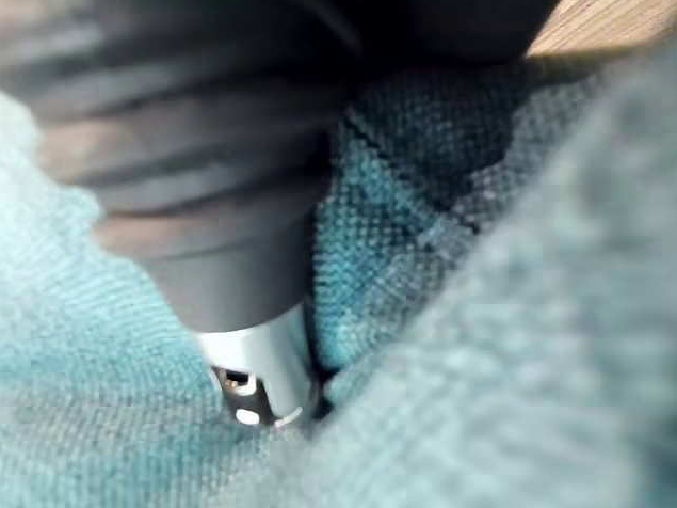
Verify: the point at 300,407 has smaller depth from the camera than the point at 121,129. no
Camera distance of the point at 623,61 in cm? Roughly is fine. 6
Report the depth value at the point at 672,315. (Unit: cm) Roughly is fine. 5
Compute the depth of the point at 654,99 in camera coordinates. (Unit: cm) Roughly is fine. 6
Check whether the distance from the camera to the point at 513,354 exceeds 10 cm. no
